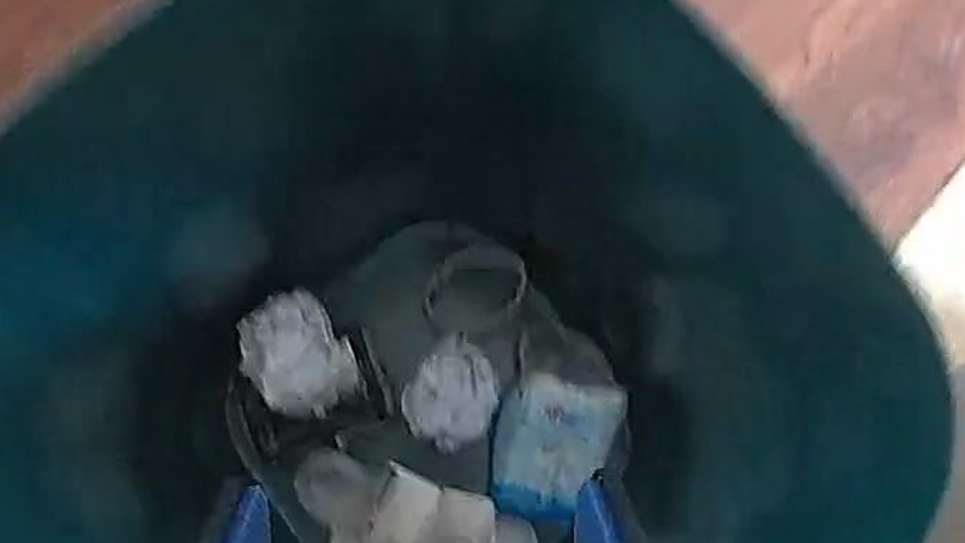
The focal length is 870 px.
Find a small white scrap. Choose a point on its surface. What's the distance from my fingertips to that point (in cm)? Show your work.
Where the fingertips would meet: pixel (428, 507), depth: about 12.9 cm
Small white scrap: pixel (299, 363), depth: about 41.2 cm
Forward = object depth - fingertip depth = 41.2 - 12.9 = 28.3 cm
Right of the fingertips: about -5.9 cm
Down from the fingertips: about 0.9 cm
Distance = sqrt(forward^2 + right^2 + down^2) = sqrt(28.3^2 + (-5.9)^2 + 0.9^2) = 28.9 cm
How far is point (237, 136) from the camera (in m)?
0.283
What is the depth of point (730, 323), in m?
0.283
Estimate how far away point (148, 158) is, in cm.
25.5
